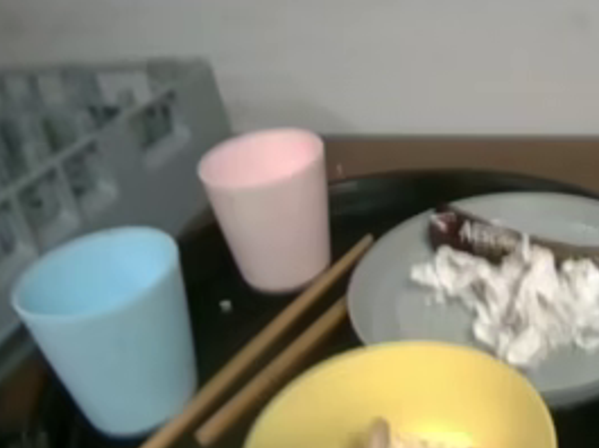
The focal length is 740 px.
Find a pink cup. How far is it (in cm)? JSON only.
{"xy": [281, 243], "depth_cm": 44.2}
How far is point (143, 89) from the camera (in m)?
0.664
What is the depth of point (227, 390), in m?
0.391
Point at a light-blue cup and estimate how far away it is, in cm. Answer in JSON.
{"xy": [120, 358], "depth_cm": 33.6}
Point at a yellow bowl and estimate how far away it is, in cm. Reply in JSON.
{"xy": [448, 394], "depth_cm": 32.8}
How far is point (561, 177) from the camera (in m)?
0.567
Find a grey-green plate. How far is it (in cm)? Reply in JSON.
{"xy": [577, 376], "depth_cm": 36.0}
